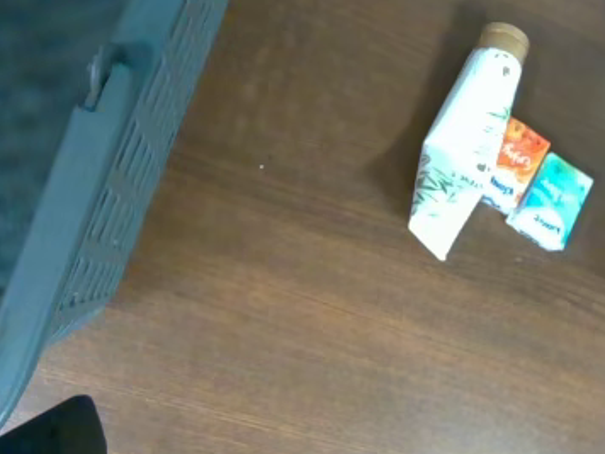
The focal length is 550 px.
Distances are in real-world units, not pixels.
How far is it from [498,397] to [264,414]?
0.667ft

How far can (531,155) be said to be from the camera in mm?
472

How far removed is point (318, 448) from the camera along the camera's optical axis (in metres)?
0.452

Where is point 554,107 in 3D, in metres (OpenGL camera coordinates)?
(0.246, 0.116, -0.510)

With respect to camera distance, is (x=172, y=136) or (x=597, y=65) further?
(x=597, y=65)

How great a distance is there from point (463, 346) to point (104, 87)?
365mm

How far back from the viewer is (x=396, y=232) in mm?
481

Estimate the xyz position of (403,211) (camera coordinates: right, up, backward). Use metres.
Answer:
(0.091, 0.014, -0.484)

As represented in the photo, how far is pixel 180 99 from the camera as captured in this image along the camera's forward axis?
1.341ft

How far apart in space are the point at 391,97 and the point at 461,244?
0.484 feet

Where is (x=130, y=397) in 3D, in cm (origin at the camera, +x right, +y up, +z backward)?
(-13.1, -13.2, -44.8)

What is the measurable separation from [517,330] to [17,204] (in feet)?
1.387

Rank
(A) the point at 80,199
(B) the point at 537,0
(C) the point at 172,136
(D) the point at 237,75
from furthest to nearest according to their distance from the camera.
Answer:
1. (B) the point at 537,0
2. (D) the point at 237,75
3. (C) the point at 172,136
4. (A) the point at 80,199

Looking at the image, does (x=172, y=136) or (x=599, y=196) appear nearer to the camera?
(x=172, y=136)

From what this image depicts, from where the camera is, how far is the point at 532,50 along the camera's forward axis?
20.35 inches

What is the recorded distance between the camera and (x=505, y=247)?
0.487 m

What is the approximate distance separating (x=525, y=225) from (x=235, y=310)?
0.260 metres

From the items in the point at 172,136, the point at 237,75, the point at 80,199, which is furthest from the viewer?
the point at 237,75

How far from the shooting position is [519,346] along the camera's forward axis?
475 millimetres

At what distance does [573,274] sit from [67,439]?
492 millimetres

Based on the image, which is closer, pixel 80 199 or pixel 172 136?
pixel 80 199

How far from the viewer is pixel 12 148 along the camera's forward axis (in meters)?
0.457

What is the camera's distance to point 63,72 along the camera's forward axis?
46.9 centimetres
